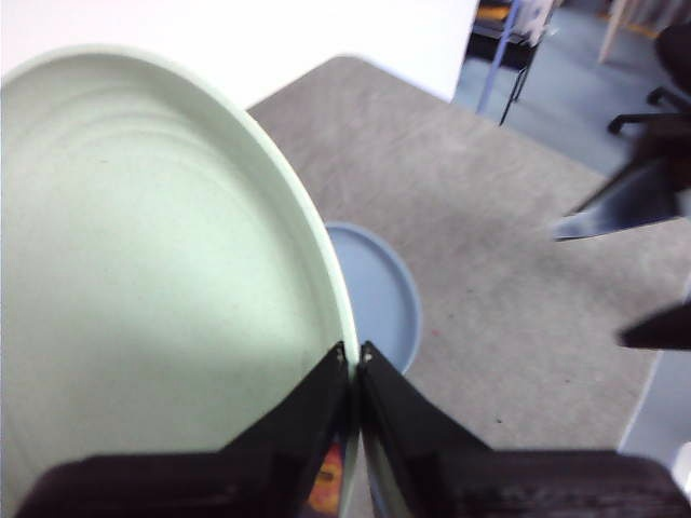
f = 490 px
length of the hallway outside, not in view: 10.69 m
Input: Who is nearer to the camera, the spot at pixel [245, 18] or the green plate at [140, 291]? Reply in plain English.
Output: It looks like the green plate at [140, 291] is nearer.
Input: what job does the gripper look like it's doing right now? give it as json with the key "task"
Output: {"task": "holding or moving a pale green plate"}
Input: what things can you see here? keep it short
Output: a pale green plate, a blue plate, a grey tabletop, black gripper fingers, part of an office chair
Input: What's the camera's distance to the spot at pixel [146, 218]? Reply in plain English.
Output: I'd say 6.7 inches.
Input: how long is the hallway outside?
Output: 10.69 m
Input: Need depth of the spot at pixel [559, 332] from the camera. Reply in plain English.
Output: The depth is 26.6 inches.
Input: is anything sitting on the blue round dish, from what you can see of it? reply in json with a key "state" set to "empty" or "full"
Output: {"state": "empty"}
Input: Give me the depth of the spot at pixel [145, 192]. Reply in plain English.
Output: Somewhere near 6.6 inches.
